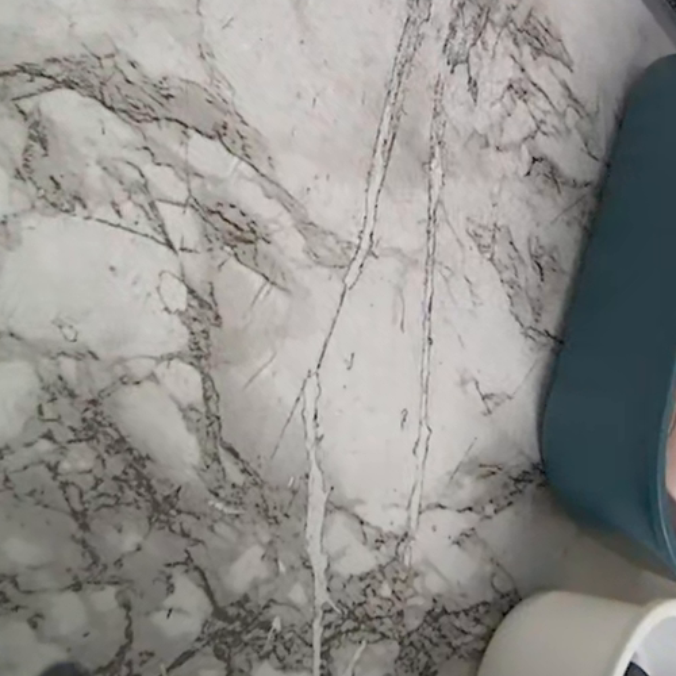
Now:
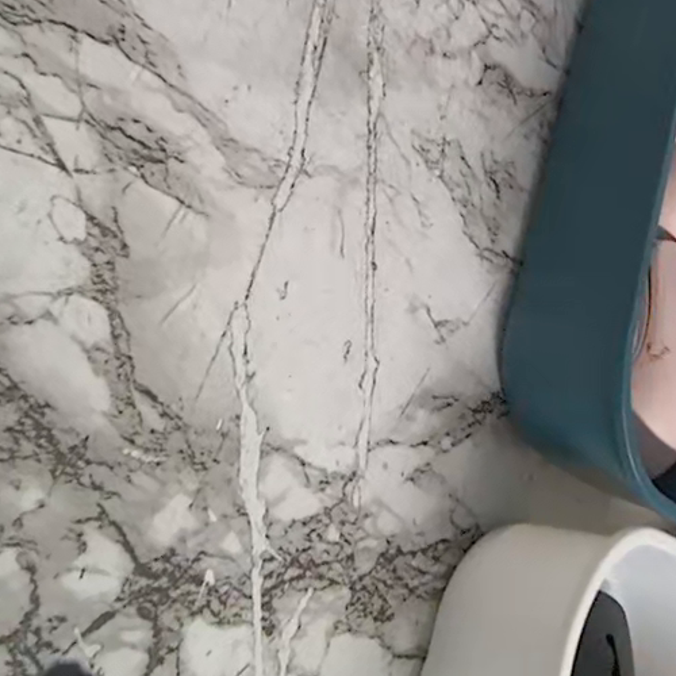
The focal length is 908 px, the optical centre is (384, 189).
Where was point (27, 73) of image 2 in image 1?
[146, 164]
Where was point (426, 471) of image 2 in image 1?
[470, 535]
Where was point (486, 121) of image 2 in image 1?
[532, 208]
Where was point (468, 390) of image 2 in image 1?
[510, 460]
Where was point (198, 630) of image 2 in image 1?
[264, 673]
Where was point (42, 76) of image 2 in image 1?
[158, 166]
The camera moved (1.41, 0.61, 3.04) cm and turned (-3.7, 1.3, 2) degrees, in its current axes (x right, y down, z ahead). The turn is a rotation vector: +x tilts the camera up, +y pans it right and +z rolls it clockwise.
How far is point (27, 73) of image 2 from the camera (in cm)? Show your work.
Match in image 1: (146, 164)
Lens distortion: small, but non-square pixels can throw off triangulation
Depth ≈ 22.3 cm
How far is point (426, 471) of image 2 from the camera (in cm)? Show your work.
Match in image 1: (470, 535)
Lens distortion: small, but non-square pixels can throw off triangulation
Depth ≈ 32.8 cm
